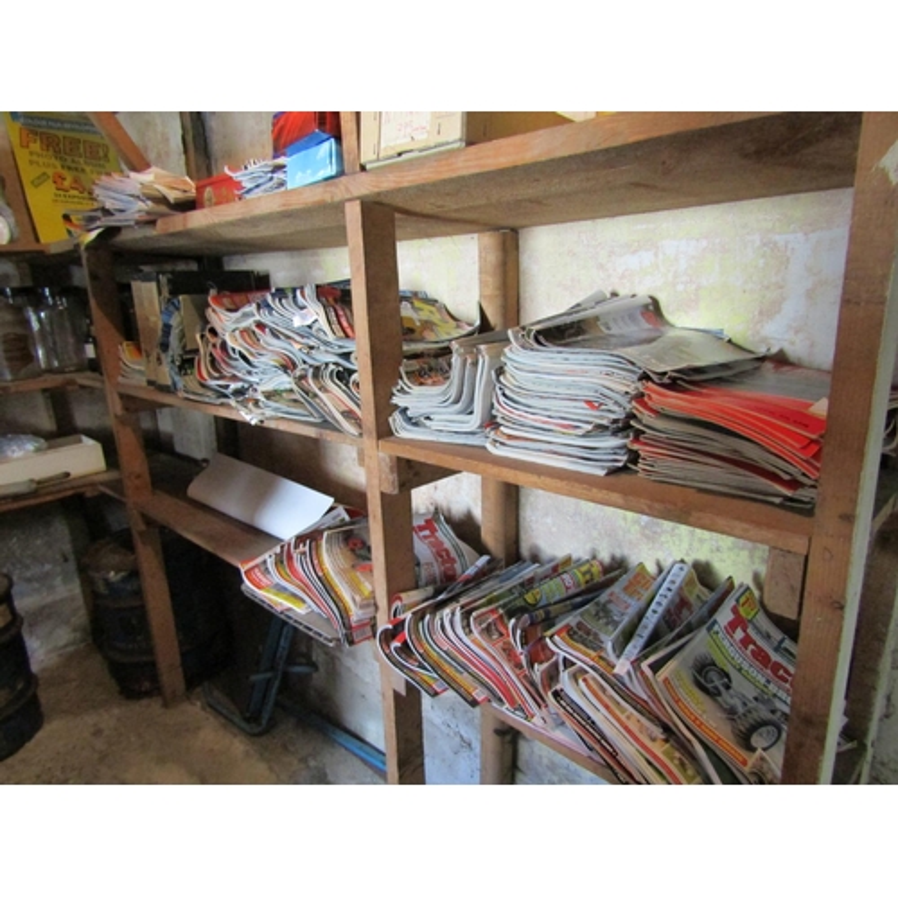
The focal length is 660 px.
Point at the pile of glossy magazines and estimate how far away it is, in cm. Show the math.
Position in the image: (607, 665)
Opposite edges: (392, 611), (787, 704)
Size in the image = sqrt((787 - 392)^2 + (704 - 611)^2) = 406 px
True size: about 76.5 cm
Depth = focal length * true size / size in the image = 660 * 76.5 / 406 = 124.4 cm
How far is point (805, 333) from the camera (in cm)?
122.8
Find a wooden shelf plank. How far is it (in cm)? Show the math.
Position in the image: (539, 178)
Opposite edges: (114, 243), (857, 135)
Size in the image = sqrt((857 - 114)^2 + (243 - 135)^2) = 751 px
True size: about 123.3 cm
Depth = focal length * true size / size in the image = 660 * 123.3 / 751 = 108.4 cm
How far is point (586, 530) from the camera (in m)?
1.659
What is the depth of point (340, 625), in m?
1.643
